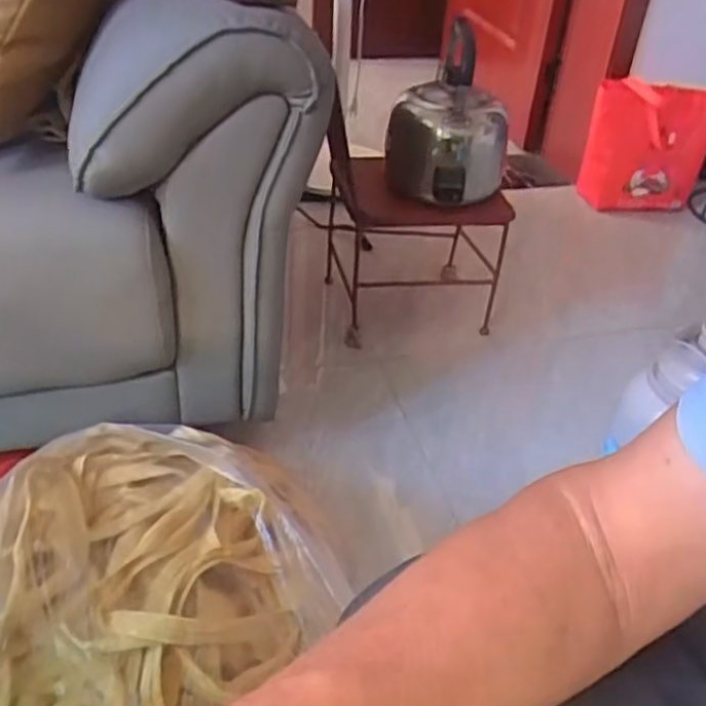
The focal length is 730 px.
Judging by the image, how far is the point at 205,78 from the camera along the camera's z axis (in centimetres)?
74.0

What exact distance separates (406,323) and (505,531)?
1120 mm

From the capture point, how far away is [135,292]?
82.8cm

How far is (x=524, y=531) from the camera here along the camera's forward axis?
1.099ft

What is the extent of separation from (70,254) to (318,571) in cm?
43.1

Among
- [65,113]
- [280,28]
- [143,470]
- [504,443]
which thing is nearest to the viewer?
[280,28]

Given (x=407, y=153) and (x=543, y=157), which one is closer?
(x=407, y=153)

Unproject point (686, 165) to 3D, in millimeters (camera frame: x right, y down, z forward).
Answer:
(993, -556, 2157)

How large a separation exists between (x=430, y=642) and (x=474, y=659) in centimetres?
2.2

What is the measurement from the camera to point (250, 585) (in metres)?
0.751

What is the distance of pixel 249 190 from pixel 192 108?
12.9 cm

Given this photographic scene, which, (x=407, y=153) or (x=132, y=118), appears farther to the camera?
(x=407, y=153)

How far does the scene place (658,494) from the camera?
1.028ft

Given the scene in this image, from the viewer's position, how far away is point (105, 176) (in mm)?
767

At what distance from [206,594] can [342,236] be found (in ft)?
3.878

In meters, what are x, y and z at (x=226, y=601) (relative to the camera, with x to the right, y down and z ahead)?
(-0.128, 0.252, 0.734)

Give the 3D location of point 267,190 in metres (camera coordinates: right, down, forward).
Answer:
(-0.102, -0.193, 0.869)

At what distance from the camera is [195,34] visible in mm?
751

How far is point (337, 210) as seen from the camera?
5.726 ft

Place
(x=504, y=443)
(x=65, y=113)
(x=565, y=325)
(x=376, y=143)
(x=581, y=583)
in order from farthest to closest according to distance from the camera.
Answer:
(x=376, y=143) > (x=565, y=325) > (x=504, y=443) > (x=65, y=113) > (x=581, y=583)

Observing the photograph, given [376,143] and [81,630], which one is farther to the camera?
[376,143]

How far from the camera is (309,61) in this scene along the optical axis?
2.570 ft

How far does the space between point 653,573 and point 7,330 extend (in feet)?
2.414
